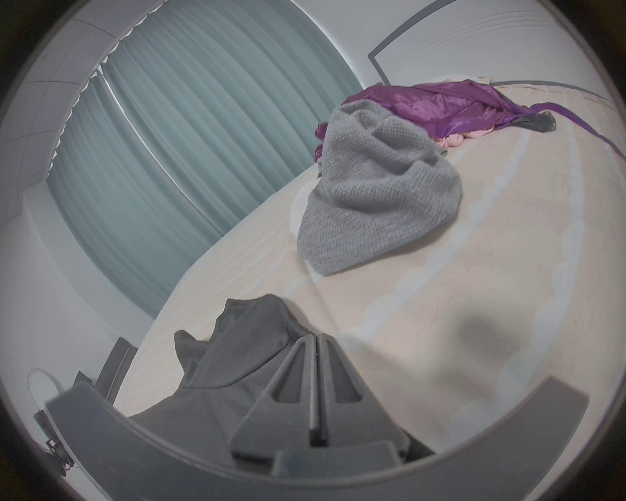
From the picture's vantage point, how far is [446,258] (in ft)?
0.304

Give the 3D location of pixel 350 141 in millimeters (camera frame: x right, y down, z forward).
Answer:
(33, -94, 130)

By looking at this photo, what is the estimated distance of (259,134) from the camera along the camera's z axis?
1072 mm

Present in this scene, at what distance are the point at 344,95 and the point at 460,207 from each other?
1.564m

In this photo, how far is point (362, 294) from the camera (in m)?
0.115

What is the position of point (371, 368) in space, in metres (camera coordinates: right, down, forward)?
(0.031, 0.063, 0.077)

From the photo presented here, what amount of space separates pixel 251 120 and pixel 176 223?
106.3cm

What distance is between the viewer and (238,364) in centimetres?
11.0

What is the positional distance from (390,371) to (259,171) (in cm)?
138.3

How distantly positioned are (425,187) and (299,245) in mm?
132

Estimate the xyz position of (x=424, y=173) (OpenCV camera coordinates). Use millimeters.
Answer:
(80, -55, 101)

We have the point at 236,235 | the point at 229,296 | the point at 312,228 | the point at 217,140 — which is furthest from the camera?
the point at 217,140

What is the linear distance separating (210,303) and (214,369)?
0.650 feet

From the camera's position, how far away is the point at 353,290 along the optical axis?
0.406 ft

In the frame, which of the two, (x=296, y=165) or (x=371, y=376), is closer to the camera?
(x=371, y=376)

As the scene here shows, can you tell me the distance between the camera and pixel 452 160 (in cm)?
16.3

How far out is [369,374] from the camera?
7.4cm

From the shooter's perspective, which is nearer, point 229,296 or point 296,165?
point 229,296

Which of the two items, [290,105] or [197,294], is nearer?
[197,294]

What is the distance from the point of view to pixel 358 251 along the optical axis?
12.7cm

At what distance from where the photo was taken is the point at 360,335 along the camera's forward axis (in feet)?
0.310

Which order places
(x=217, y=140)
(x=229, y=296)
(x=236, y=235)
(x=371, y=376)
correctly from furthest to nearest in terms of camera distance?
(x=217, y=140) > (x=236, y=235) > (x=229, y=296) > (x=371, y=376)

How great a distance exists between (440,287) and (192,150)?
156.1 centimetres
